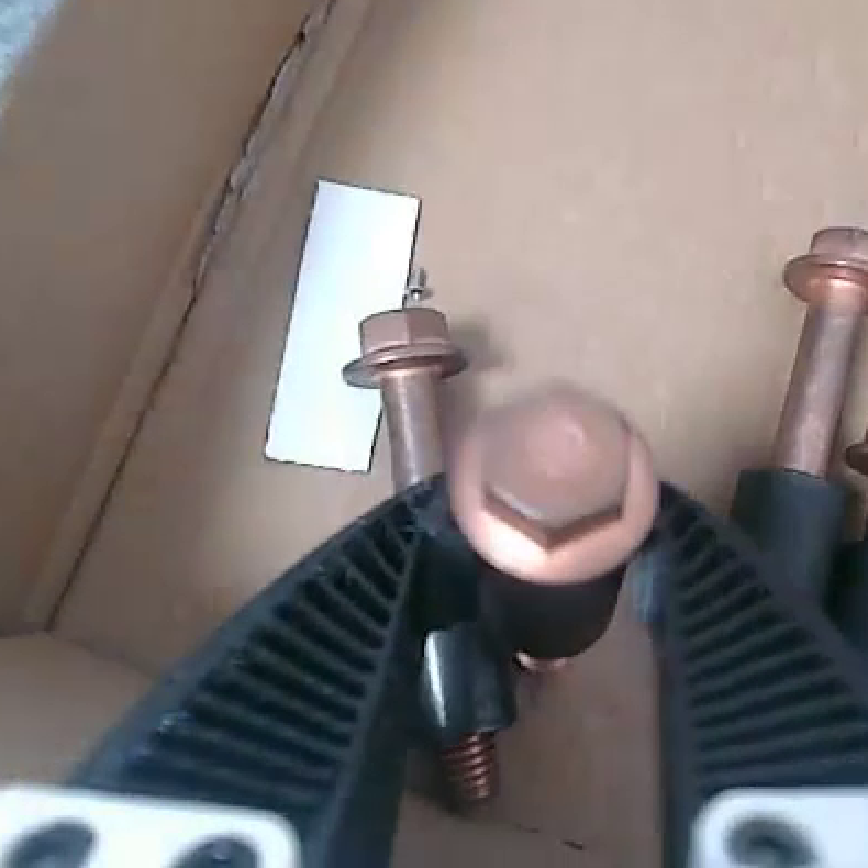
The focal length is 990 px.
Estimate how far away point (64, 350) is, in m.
0.136
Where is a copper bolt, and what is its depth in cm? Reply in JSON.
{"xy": [847, 280], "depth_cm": 16.9}
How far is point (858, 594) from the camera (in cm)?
15.0
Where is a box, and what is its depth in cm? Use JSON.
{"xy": [563, 27], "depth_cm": 18.8}
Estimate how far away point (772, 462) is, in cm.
16.4
